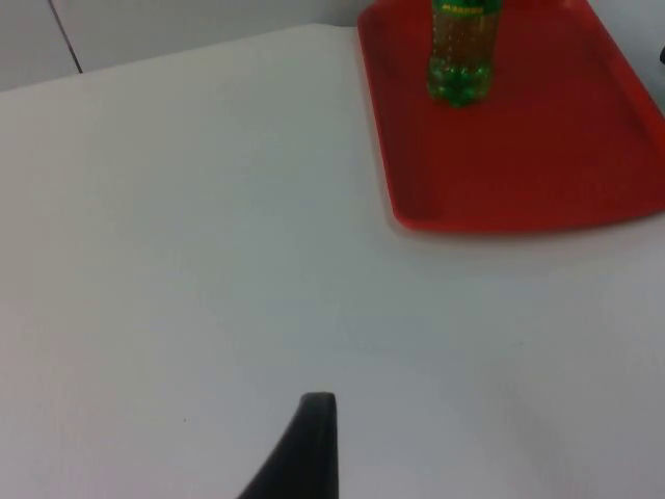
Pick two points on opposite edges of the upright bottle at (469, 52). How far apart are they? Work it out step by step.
True span ≈ 5.6 cm
Opposite edges: (431, 50), (492, 54)
Span in the image = √((492 − 431)² + (54 − 50)²) = 61 px
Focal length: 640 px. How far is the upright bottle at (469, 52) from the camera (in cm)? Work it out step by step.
Distance from the camera = focal length × true span / span in the image = 640 × 5.6 / 61 = 58.8 cm
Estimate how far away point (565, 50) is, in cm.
67.4
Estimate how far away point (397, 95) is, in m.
0.643
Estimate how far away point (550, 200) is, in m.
0.536
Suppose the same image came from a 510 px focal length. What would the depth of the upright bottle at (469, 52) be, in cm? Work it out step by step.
Distance from the camera = focal length × true span / span in the image = 510 × 5.6 / 61 = 46.8 cm
